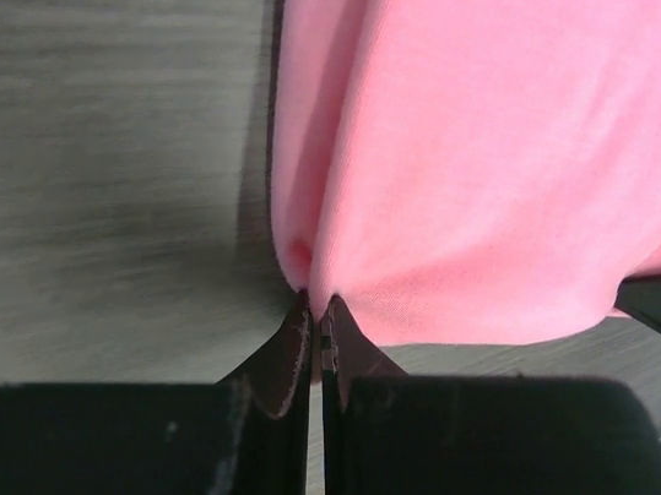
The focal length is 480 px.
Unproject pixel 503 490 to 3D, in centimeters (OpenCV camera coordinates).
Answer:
(1.1, 1.5, 3.0)

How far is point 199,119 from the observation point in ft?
0.376

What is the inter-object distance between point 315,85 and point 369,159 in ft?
0.087

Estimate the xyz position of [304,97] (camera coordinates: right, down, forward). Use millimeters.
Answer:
(-7, -39, 123)

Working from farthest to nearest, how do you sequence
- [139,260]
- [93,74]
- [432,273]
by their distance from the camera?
[432,273]
[139,260]
[93,74]

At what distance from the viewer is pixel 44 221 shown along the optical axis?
0.106 m

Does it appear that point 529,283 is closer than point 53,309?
No

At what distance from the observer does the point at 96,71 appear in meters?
0.100

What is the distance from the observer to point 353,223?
0.143 meters

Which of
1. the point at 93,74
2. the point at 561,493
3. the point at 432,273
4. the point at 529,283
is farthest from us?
the point at 529,283

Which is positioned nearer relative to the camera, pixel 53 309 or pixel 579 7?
pixel 53 309

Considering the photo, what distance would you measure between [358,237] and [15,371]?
97 mm

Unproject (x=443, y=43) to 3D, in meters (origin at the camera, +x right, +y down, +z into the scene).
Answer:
(0.032, -0.058, 0.136)

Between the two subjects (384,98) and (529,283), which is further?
(529,283)

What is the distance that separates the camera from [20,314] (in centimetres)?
11.2

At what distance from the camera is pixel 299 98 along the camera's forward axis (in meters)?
0.123

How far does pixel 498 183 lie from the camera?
0.551 feet

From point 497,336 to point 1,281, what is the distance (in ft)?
0.576

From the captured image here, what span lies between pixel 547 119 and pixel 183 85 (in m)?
0.124

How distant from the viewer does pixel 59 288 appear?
4.49 inches

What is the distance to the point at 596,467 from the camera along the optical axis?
0.031 m
